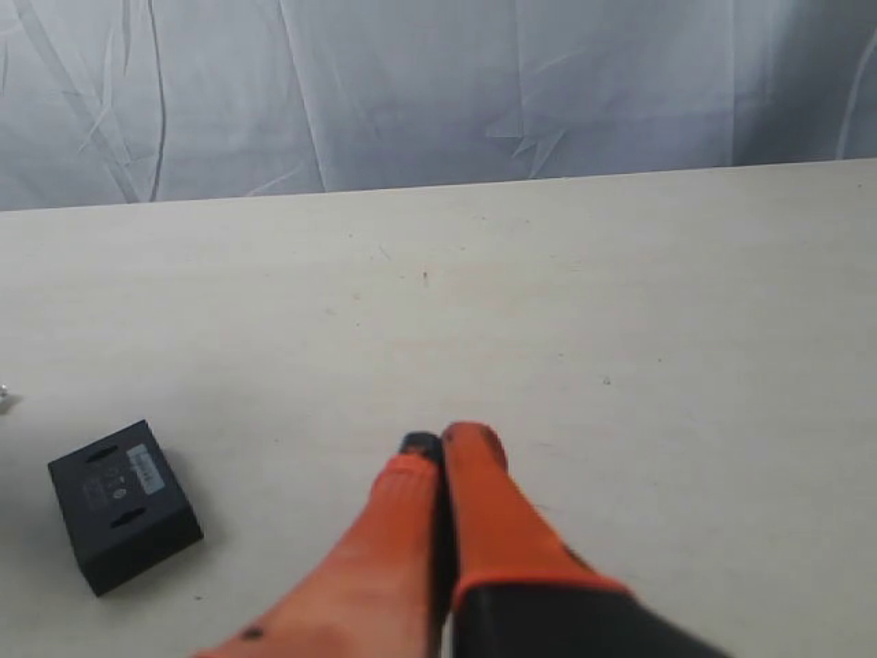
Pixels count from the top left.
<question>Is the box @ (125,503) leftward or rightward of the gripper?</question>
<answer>left</answer>
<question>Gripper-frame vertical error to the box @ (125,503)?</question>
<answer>5.4 inches down</answer>
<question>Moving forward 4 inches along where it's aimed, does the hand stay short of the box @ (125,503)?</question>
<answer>yes</answer>
